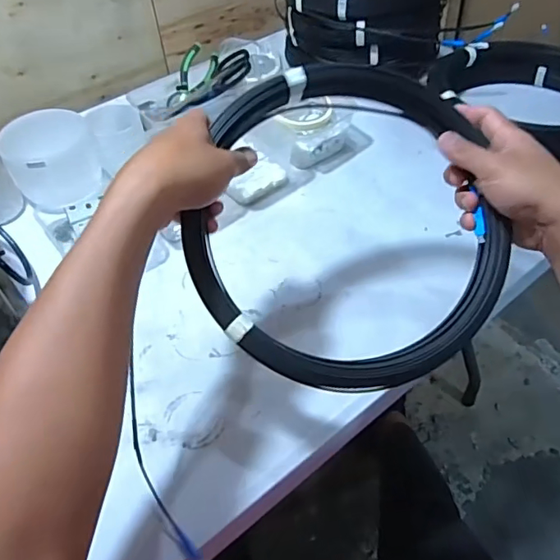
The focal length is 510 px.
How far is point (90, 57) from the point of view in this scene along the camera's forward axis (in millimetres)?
995

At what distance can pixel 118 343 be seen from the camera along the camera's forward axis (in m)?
0.327

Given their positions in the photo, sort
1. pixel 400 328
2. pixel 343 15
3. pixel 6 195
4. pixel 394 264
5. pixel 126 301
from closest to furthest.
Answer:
pixel 126 301, pixel 400 328, pixel 394 264, pixel 6 195, pixel 343 15

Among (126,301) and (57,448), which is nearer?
(57,448)

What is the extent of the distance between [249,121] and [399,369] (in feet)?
0.802

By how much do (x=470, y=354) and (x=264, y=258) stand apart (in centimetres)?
72.2

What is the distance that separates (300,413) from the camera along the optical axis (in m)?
0.500

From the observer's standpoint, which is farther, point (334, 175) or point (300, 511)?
point (300, 511)

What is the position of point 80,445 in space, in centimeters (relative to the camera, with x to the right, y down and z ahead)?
(-11.4, 9.4, 29.1)

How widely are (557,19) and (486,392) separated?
98.1 cm

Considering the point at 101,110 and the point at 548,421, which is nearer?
the point at 101,110

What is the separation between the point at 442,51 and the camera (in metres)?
0.954

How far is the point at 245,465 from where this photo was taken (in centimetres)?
46.8

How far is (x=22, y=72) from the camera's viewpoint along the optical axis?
3.026 feet

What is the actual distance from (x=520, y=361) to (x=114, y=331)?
4.238 ft

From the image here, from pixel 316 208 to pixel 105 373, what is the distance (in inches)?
18.15

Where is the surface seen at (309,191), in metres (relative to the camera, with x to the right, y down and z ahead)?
(0.044, -0.129, 0.741)

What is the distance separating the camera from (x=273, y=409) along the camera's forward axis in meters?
0.510

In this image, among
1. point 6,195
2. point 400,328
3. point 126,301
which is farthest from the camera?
point 6,195

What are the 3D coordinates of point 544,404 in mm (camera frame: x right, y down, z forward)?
(648, 304, 1246)

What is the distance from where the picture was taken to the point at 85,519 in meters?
0.289

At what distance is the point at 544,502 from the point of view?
1.085 m

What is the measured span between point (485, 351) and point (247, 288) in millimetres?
963
